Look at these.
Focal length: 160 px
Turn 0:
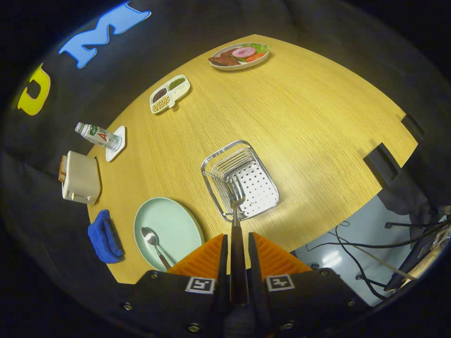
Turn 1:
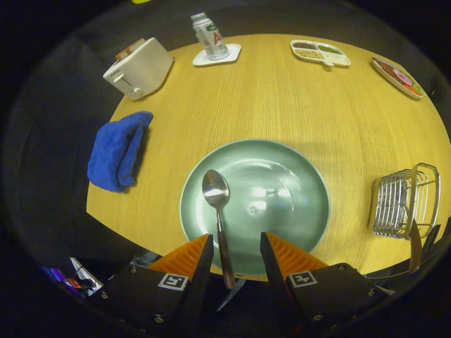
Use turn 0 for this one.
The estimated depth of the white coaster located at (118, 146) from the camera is 19.1 in.
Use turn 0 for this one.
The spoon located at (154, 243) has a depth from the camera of 11.5 in.
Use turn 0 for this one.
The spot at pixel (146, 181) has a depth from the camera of 14.7 in.
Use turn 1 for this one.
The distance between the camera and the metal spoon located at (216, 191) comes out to 8.5 in.
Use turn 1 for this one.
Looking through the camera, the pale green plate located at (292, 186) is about 7.6 in away.
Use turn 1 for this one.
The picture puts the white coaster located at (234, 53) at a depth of 13.3 in.
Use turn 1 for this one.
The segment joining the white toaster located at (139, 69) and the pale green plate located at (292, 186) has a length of 17.6 in.
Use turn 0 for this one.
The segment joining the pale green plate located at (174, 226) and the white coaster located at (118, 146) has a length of 16.1 in.
